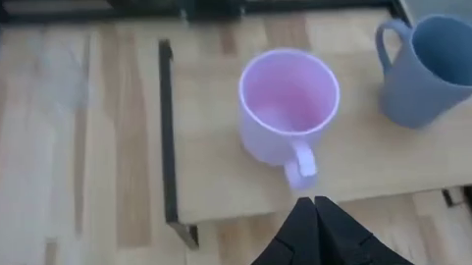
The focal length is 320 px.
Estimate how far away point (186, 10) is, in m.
0.57
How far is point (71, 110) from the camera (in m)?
0.49
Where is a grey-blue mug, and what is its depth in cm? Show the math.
Location: (443, 68)
Endpoints: (434, 15), (440, 112)
Size in the image = sqrt((440 - 434)**2 + (112 - 15)**2) = 97 px
True size ~ 10.1 cm
Distance from the camera = focal length * true size / size in the image = 320 * 10.1 / 97 = 33.3 cm
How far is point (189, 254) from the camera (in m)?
0.43
